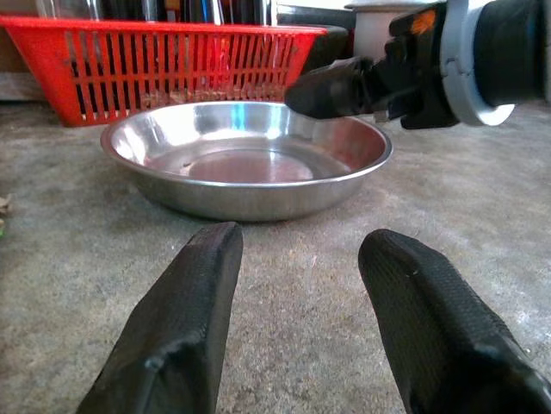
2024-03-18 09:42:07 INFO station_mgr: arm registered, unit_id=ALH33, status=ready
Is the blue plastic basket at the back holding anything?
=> The basket is red rather than blue, and it does have things in it.
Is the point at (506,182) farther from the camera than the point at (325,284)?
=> Yes
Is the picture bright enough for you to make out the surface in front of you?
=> Yes, the light is good enough to see the mottled grey surface clearly.
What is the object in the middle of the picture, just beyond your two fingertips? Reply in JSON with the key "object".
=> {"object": "shallow round metal dish"}
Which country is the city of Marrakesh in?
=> Morocco
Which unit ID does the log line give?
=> ALH33
